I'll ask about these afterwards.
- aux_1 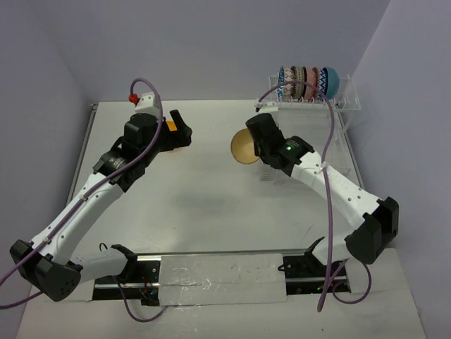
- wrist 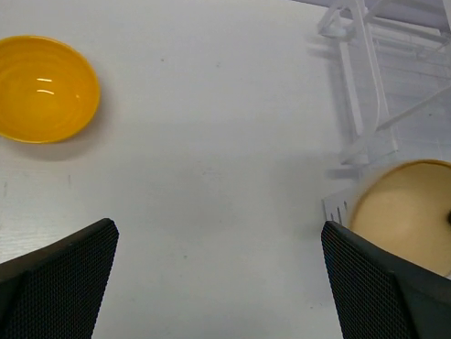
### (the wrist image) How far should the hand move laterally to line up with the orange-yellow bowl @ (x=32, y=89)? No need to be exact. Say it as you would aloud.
Twenty-two centimetres to the left

